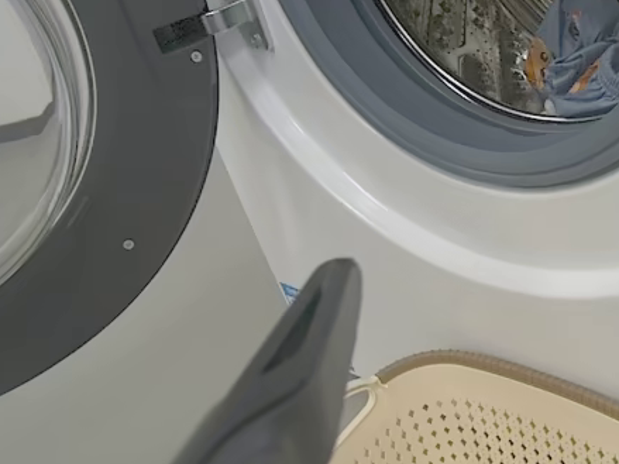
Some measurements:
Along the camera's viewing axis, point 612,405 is 45.6 cm out.
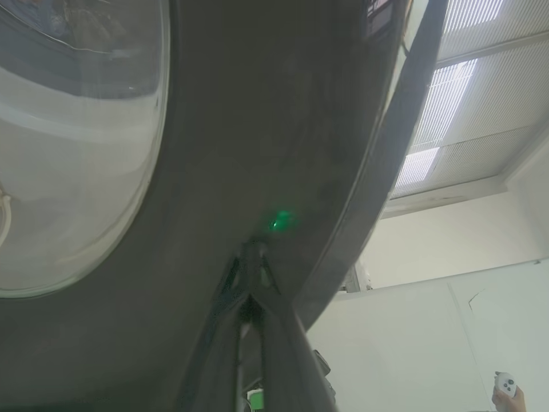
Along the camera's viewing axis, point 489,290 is 119.9 cm out.
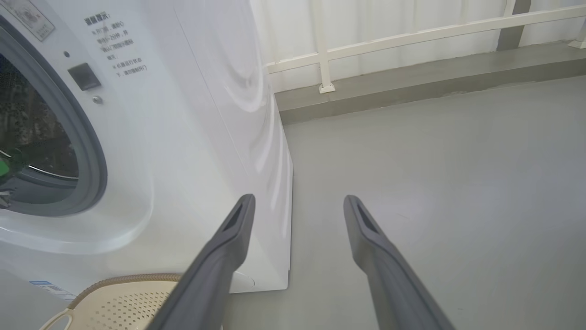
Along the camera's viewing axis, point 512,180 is 51.0 cm out.
